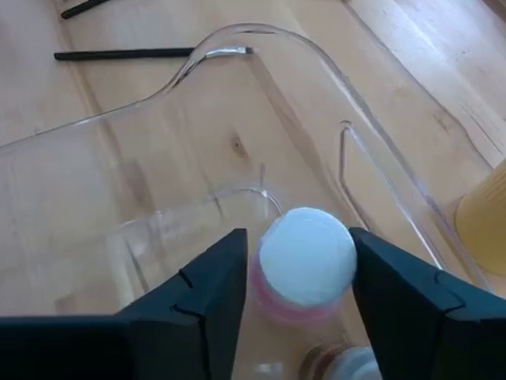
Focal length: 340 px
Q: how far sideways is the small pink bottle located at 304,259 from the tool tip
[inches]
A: left by 0.1 inches
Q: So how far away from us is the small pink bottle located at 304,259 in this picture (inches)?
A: about 3.3 inches
